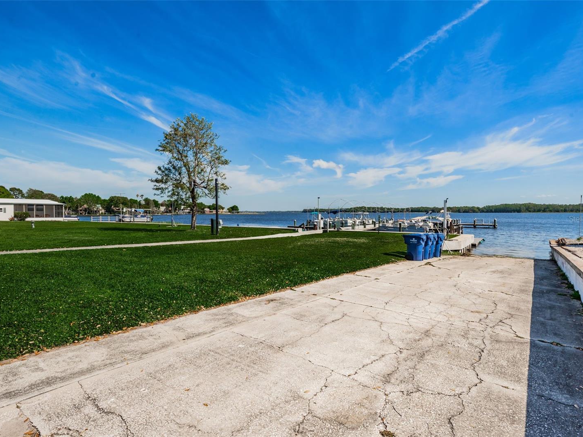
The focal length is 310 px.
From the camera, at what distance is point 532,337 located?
495cm

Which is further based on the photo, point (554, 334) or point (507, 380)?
point (554, 334)

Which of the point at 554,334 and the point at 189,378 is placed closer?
the point at 189,378

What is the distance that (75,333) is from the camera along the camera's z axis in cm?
455

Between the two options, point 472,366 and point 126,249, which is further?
point 126,249

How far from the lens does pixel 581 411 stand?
120 inches

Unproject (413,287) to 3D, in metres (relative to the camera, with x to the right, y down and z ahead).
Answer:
(3.20, 1.83, 8.25)

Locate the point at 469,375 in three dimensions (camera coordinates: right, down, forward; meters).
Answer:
(2.06, 1.83, 3.67)

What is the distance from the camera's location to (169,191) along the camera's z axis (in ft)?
89.0

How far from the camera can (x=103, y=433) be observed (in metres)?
2.52

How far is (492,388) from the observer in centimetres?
341

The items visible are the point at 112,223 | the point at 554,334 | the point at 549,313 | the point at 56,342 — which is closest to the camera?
the point at 56,342

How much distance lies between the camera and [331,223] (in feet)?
131

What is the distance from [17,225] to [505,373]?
4199cm

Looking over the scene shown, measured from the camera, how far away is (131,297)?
641 centimetres

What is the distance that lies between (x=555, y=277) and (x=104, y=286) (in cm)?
1319

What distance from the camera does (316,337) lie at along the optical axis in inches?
186

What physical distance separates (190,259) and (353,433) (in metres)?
10.0

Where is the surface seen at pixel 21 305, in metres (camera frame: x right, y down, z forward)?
(-5.11, 1.65, 5.57)

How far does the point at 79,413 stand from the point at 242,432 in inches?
61.3

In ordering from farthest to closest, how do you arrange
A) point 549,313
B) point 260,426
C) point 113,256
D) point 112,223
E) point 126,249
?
point 112,223 > point 126,249 > point 113,256 > point 549,313 > point 260,426

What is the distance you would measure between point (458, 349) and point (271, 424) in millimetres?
3027

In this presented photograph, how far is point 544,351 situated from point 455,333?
3.53ft
